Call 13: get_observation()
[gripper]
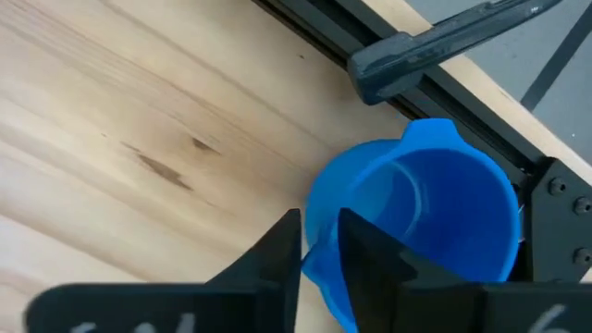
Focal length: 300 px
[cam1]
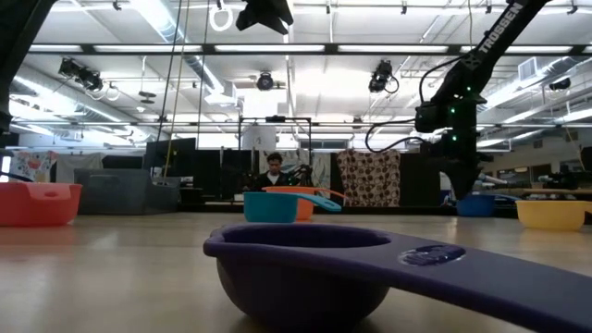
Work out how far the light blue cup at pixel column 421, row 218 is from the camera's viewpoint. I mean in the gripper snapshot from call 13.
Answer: 154mm
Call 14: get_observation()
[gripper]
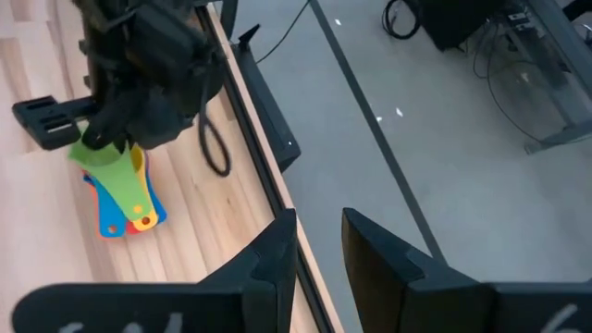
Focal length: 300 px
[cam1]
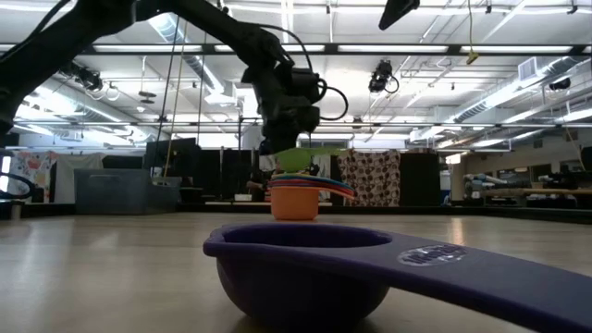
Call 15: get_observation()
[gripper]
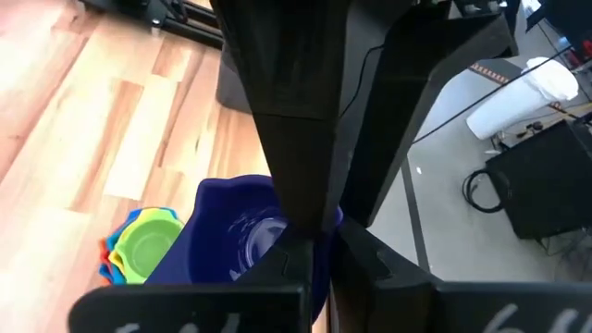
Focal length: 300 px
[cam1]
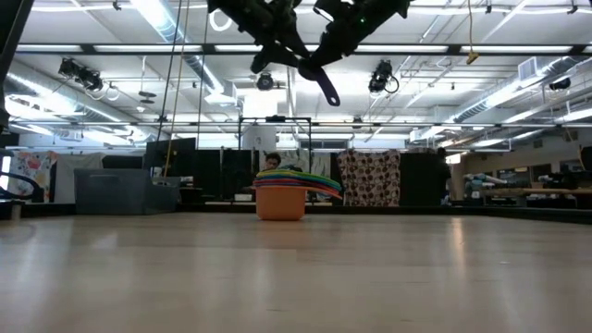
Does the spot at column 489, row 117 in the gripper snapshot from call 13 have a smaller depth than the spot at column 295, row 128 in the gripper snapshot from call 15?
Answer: no
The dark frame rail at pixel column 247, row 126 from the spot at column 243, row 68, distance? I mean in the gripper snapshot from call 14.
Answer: 553mm
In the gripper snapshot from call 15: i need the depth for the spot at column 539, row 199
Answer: 1898mm
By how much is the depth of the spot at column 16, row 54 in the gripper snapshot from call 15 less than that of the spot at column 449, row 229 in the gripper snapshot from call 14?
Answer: 1344mm
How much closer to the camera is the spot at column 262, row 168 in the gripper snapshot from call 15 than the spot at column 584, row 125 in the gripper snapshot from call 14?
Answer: 1510mm
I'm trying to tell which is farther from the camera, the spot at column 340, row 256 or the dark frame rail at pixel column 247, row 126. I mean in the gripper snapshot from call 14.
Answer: the spot at column 340, row 256
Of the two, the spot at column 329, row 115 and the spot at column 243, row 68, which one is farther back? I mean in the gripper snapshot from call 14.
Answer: the spot at column 329, row 115
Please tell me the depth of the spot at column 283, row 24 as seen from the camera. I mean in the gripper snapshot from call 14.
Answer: 1821mm
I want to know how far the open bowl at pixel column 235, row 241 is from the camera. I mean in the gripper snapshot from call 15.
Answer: 113mm
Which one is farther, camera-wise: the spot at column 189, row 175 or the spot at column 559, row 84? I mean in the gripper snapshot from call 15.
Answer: the spot at column 559, row 84
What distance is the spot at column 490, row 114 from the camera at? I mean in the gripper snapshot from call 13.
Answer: 144mm
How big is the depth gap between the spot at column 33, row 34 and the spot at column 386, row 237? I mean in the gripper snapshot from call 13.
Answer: 39mm
